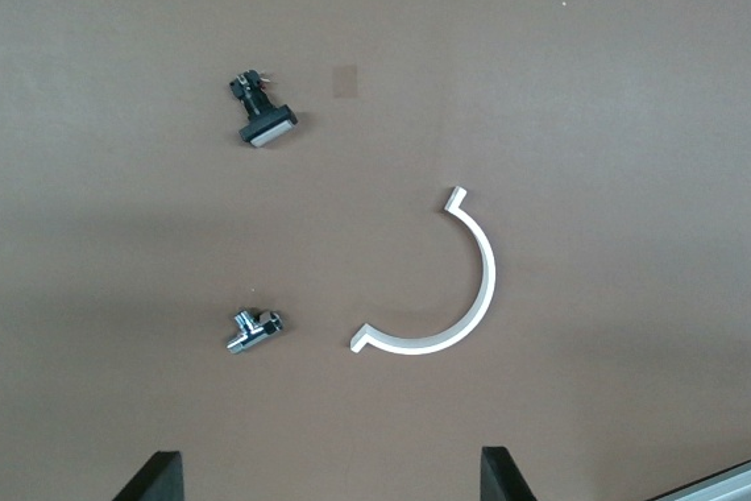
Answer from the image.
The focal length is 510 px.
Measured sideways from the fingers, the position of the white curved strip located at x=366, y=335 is 10 millimeters right.
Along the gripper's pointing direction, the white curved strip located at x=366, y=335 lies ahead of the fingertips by 347 millimeters.
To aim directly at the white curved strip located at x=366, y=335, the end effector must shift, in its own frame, down.
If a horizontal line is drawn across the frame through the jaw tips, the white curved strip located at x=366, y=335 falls above it.
